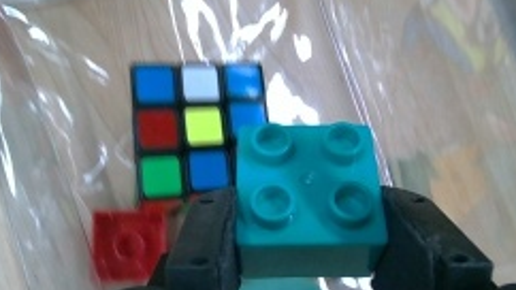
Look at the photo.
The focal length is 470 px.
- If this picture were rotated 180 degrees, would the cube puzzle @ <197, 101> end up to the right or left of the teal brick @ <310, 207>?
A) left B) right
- B
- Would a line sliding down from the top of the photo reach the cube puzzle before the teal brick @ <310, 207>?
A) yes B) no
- A
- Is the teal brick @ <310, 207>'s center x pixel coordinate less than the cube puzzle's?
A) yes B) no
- B
